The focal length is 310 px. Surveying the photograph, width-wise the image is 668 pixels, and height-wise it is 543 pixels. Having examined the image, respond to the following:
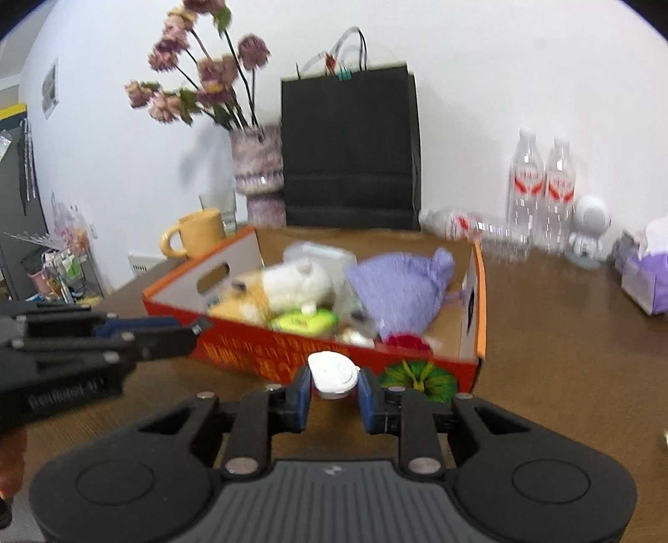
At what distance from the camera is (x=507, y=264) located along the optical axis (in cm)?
45.6

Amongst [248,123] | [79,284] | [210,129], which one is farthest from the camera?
[79,284]

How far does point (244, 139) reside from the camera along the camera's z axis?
55.3cm

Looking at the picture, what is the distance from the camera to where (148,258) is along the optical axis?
3.669 ft

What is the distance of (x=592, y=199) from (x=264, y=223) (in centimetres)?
67.7

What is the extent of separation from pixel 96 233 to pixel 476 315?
1764 mm

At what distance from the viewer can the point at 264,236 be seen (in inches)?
18.44

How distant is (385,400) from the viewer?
0.330ft

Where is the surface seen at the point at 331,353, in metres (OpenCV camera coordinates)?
(-0.002, 0.026, 0.154)

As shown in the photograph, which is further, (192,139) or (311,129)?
(192,139)

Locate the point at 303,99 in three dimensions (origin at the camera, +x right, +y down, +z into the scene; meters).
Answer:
(-0.059, -0.373, 0.484)

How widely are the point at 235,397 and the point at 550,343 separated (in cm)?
33.1

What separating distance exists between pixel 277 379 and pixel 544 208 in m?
0.531

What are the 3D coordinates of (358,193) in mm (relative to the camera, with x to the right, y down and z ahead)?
(42, -193, 531)

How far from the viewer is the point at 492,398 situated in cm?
23.4

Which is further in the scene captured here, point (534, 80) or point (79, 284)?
point (79, 284)

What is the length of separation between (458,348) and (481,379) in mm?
47

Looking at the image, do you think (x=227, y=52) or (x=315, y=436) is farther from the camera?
(x=227, y=52)

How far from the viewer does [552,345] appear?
0.279 m

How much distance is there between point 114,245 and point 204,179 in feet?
2.666

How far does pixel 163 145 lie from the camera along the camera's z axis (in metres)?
0.803

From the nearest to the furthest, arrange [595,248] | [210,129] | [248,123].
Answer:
1. [595,248]
2. [248,123]
3. [210,129]

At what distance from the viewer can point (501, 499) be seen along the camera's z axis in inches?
1.63
